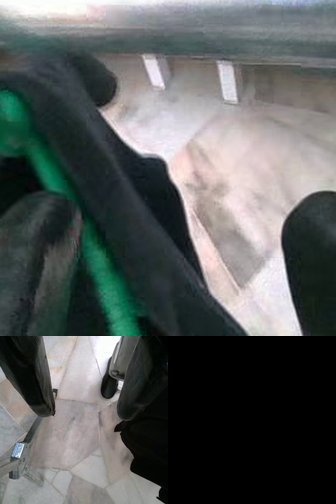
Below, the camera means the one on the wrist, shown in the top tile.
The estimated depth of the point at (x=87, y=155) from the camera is 10.7 cm.
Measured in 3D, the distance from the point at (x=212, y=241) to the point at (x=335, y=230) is 80.4 cm.
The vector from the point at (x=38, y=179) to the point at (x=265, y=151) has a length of 89.1 cm.
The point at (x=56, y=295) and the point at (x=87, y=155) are 3.9 cm apart.
